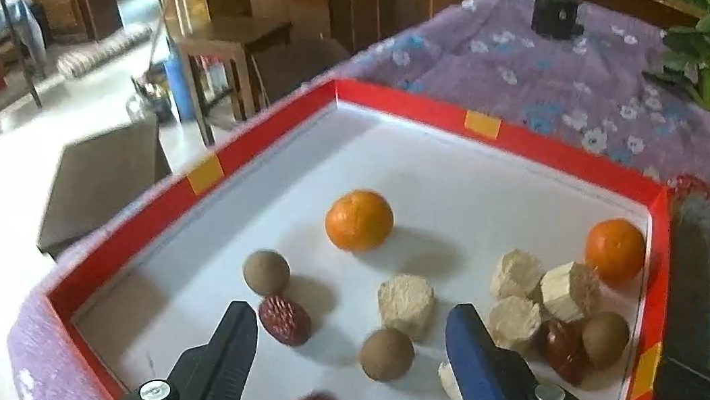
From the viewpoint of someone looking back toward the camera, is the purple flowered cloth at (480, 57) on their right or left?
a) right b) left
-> b) left
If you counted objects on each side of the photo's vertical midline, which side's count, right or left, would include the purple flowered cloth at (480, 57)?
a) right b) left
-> a) right
